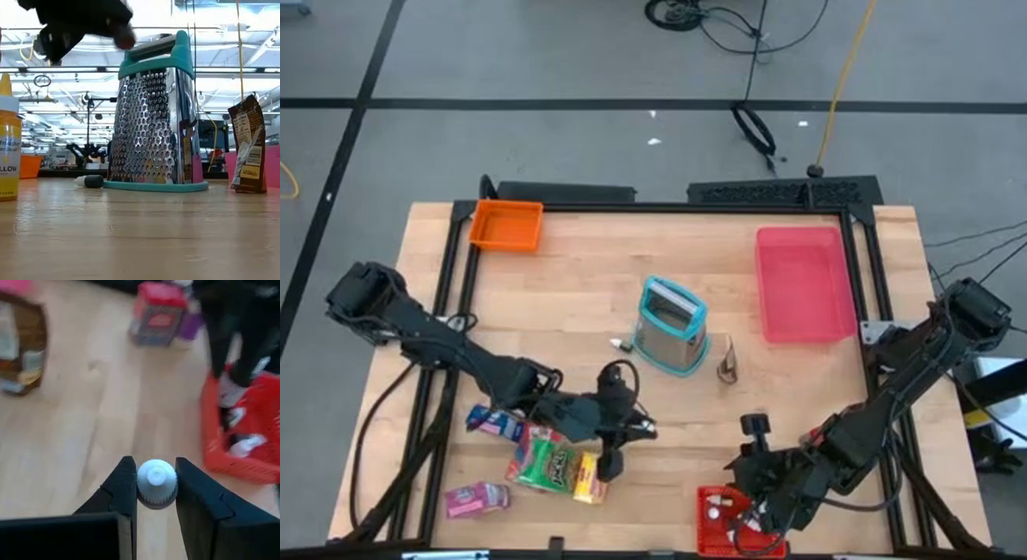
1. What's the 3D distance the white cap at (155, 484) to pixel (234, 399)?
10.7 inches.
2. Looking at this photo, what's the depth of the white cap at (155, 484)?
3.4 inches.
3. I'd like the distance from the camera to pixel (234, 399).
12.8 inches.
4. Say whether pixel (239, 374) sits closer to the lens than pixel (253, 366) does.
No.
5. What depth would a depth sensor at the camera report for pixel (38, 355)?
10.2 inches.
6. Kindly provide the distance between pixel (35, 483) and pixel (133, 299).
15.4 inches.
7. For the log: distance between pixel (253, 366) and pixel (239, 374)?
2.0 inches.
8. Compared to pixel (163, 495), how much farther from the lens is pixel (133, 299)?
15.6 inches.
